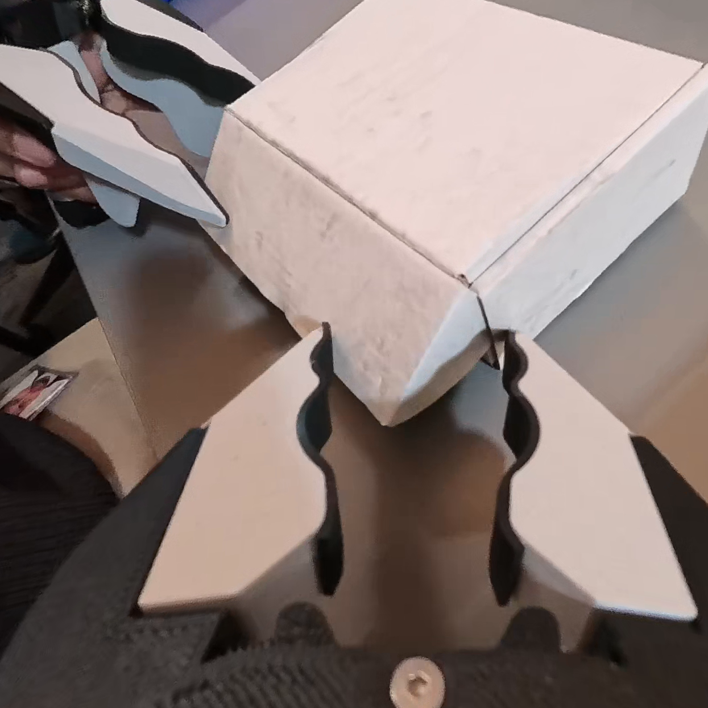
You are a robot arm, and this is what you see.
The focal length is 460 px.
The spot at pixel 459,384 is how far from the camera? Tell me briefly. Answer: Looking through the camera, the spot at pixel 459,384 is about 17.2 cm away.
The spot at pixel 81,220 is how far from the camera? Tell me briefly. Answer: Looking through the camera, the spot at pixel 81,220 is about 31.0 cm away.
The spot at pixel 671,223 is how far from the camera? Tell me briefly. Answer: Looking through the camera, the spot at pixel 671,223 is about 16.6 cm away.
